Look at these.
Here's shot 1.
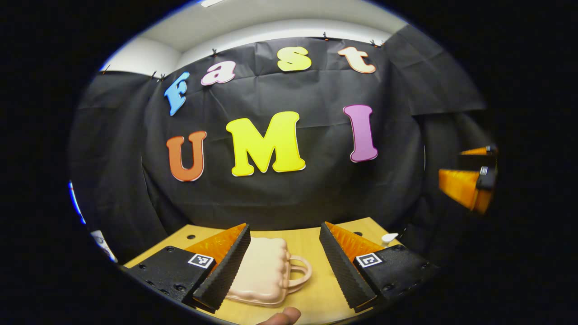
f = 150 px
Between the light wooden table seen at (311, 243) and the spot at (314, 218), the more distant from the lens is the spot at (314, 218).
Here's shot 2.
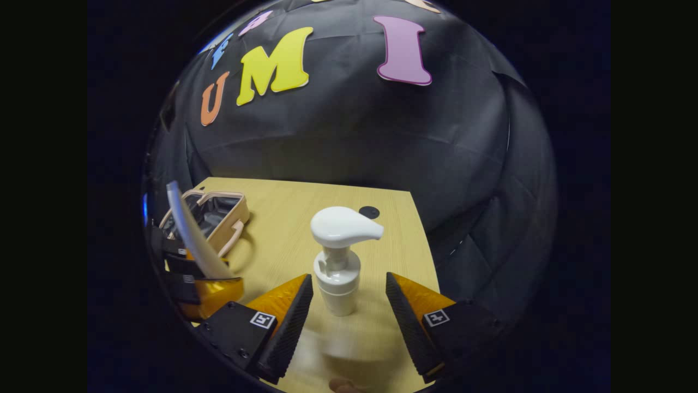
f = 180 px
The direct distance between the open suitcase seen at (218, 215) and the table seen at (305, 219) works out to 0.286 m.
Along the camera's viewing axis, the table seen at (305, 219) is 0.434 m out.
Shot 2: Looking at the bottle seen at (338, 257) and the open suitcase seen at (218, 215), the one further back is the open suitcase.
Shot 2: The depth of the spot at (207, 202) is 0.407 m.
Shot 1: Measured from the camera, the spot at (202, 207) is 0.635 m away.
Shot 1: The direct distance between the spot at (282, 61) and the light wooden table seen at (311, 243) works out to 0.995 m.
